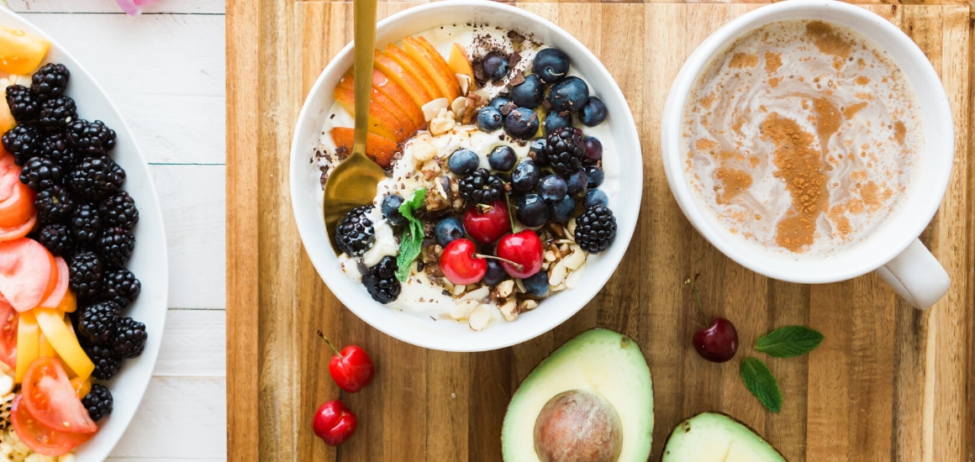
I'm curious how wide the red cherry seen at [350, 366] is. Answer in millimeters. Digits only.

21

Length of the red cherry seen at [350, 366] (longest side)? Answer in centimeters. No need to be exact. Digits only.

3

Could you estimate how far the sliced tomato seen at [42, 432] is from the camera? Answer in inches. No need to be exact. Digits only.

18

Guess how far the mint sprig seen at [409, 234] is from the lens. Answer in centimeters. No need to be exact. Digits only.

39

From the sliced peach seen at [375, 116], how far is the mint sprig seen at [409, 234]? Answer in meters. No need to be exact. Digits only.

0.06

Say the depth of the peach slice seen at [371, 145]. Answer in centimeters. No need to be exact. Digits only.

41

